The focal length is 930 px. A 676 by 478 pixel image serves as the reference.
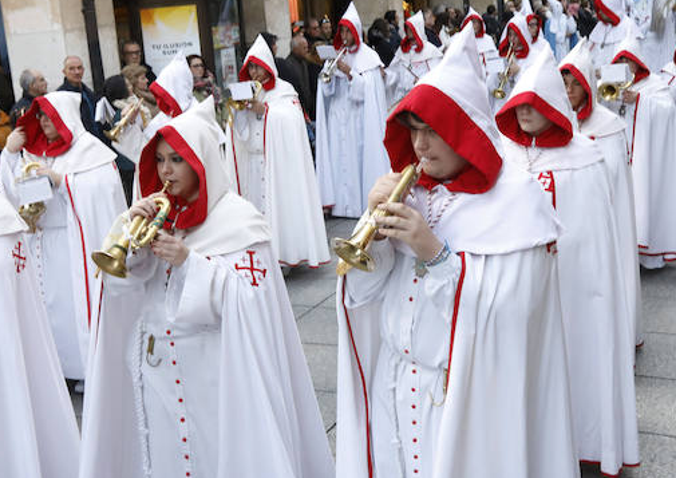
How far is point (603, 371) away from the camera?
4.82 meters

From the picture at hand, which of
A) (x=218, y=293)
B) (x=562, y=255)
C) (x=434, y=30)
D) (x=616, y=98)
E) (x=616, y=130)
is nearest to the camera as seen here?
(x=218, y=293)

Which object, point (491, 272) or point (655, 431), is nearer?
point (491, 272)

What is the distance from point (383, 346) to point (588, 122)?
3.44 meters

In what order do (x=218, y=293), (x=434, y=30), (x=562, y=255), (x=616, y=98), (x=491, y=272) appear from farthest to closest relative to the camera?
(x=434, y=30), (x=616, y=98), (x=562, y=255), (x=218, y=293), (x=491, y=272)

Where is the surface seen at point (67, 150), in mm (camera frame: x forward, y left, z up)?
(6607, 1949, 637)

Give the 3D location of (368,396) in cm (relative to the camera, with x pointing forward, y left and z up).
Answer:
(342, -11, -58)

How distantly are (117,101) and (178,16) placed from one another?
2878 millimetres

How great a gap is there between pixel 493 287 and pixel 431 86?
2.24ft

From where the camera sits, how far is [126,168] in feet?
33.6

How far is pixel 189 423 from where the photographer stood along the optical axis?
388cm

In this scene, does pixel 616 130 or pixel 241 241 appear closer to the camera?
pixel 241 241

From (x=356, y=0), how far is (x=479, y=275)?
17.5m

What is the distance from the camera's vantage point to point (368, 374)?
3.43 metres

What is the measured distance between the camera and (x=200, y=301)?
11.9 ft

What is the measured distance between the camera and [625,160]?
602cm

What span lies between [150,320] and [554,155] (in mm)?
2459

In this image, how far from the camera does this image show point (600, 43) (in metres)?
15.7

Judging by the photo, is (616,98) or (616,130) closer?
(616,130)

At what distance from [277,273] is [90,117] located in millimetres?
6346

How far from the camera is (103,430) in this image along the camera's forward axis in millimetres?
3940

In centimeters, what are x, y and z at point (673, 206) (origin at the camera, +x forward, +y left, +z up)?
(835, -292, 28)

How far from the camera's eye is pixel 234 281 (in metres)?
3.72
